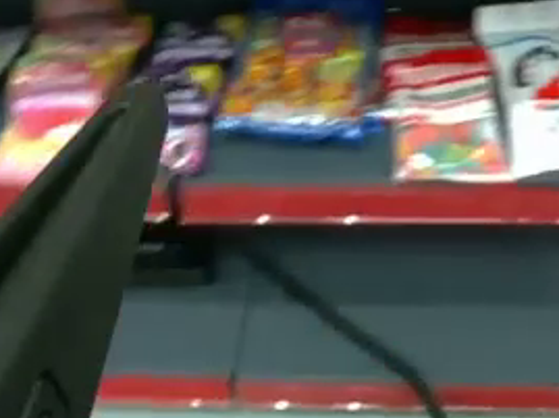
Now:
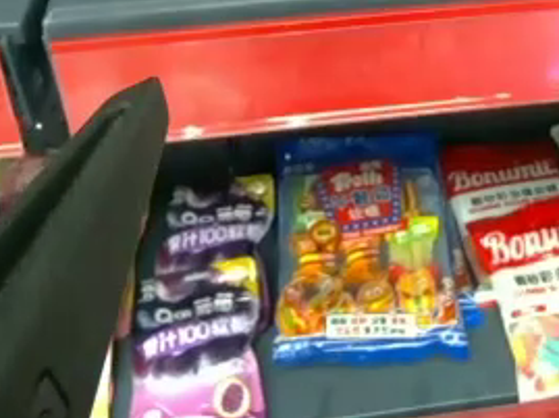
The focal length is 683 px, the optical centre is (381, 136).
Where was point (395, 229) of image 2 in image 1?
[327, 56]
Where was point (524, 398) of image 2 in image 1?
[397, 179]
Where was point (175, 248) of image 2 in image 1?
[160, 59]
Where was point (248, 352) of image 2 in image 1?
[197, 125]
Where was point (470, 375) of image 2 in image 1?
[362, 163]
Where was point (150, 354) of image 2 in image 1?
hidden
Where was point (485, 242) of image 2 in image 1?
[390, 70]
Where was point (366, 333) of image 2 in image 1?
[285, 119]
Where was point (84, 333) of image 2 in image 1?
on the gripper
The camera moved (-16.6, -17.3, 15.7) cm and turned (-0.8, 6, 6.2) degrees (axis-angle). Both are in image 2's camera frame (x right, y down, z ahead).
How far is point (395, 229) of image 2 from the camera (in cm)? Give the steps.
Same point in image 1: (327, 56)
Lens distortion: small
Corrected for the turn = (327, 56) rotated by (0.8, -6, -6.2) degrees = (245, 55)
Parallax in y = 55 - 229 = -174 px
Pixels from centre = 55 - 136 = -81 px
Depth = (focal length * move down - pixels from centre * move ahead) / parallax = (683 * (-17.3) - (-81) * 15.7) / (-174) = (-11815.9 - (-1271.7)) / (-174) = -10544.2 / (-174) = 60.6 cm
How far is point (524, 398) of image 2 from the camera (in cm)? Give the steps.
Same point in image 1: (397, 179)
Lens distortion: small
Corrected for the turn = (397, 179) rotated by (0.8, -6, -6.2) degrees = (330, 171)
Parallax in y = 171 - 398 = -227 px
Pixels from centre = 171 - 136 = 35 px
Depth = (focal length * move down - pixels from centre * move ahead) / parallax = (683 * (-17.3) - 35 * 15.7) / (-227) = (-11815.9 - 549.5) / (-227) = -12365.4 / (-227) = 54.5 cm
